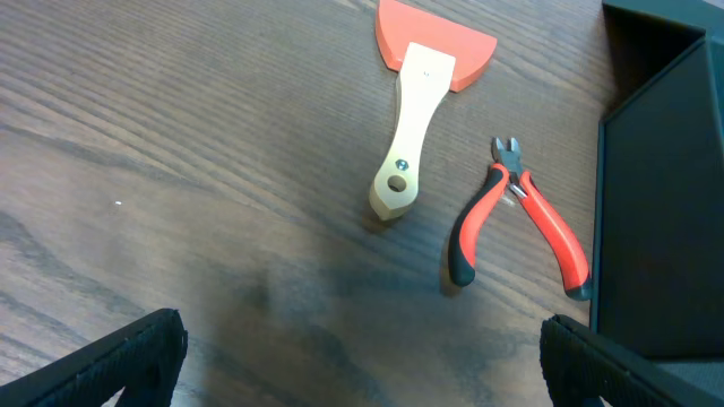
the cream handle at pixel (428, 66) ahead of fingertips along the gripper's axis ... 0.19 m
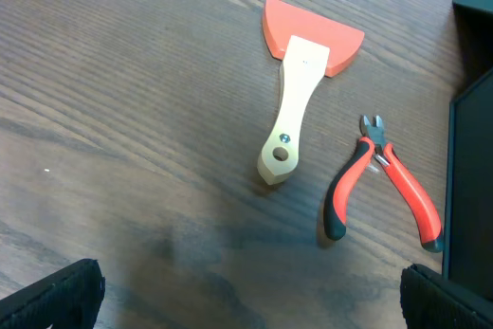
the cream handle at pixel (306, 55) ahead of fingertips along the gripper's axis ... 0.19 m
